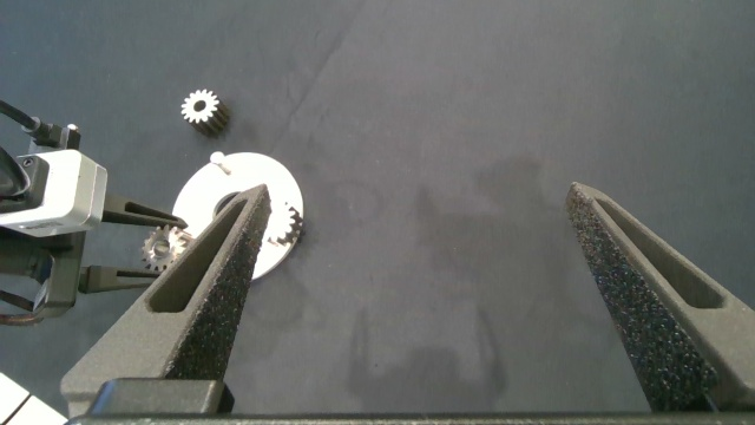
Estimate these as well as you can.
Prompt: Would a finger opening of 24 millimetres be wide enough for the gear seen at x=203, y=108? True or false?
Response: False

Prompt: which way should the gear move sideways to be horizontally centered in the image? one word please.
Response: right

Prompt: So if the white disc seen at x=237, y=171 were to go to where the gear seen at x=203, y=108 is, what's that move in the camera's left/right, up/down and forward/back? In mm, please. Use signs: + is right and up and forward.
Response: -49, 75, 26

